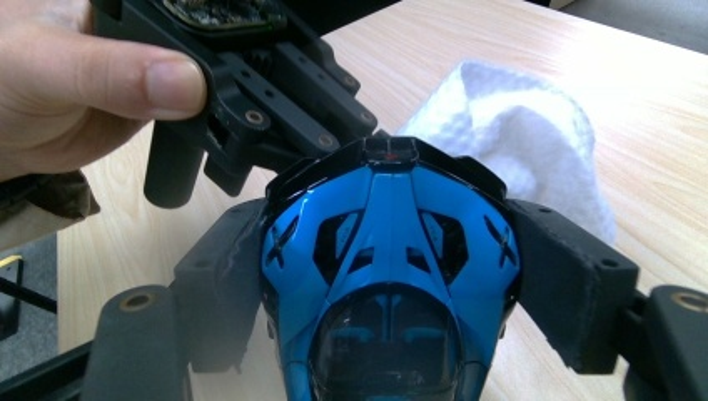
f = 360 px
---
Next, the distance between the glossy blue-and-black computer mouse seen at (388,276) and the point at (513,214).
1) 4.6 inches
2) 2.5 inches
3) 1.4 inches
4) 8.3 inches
3
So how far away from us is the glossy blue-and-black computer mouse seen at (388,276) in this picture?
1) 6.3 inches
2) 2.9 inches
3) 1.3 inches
2
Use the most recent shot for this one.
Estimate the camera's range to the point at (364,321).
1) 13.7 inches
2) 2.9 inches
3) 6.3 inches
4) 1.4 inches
2
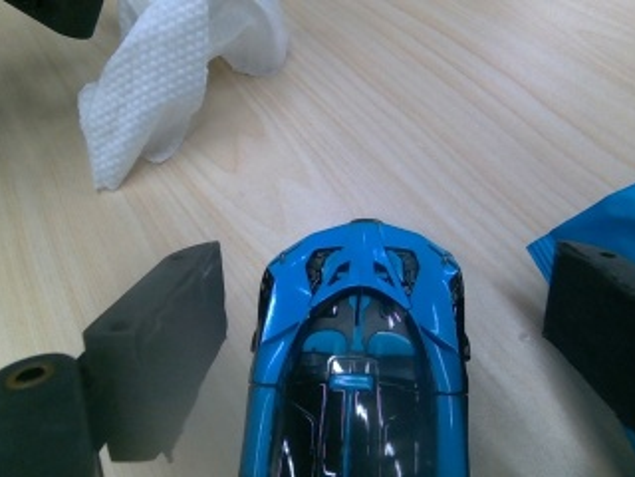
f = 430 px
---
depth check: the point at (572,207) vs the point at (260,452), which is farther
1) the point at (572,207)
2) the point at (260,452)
1
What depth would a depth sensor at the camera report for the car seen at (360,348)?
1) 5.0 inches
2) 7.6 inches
1
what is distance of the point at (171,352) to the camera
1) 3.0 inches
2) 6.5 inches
1
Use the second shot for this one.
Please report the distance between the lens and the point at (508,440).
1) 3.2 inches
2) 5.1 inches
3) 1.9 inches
2
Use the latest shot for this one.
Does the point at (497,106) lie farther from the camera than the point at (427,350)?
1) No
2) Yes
2
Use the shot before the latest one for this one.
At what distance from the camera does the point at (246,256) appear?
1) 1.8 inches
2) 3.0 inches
2
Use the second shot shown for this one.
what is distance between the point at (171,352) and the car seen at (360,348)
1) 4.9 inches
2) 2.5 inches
2
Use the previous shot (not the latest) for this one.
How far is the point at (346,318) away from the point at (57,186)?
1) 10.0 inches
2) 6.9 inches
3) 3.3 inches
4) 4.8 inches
2
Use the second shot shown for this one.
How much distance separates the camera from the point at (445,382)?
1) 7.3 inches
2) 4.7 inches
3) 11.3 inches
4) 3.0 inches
2
